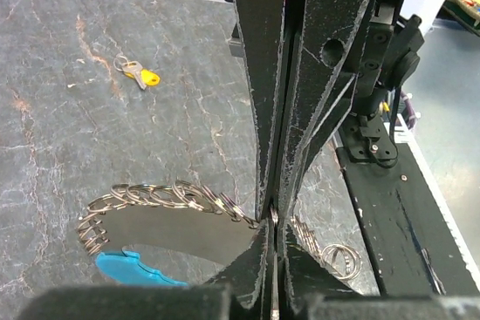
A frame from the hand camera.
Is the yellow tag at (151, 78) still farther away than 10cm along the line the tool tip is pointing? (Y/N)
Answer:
Y
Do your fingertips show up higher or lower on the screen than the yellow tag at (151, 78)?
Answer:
The fingertips are lower in the camera image.
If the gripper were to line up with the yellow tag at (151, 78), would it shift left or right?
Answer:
From what I can see, left.
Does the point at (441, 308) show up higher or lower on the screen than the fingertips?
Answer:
In the picture, the point at (441, 308) appears lower than the fingertips.
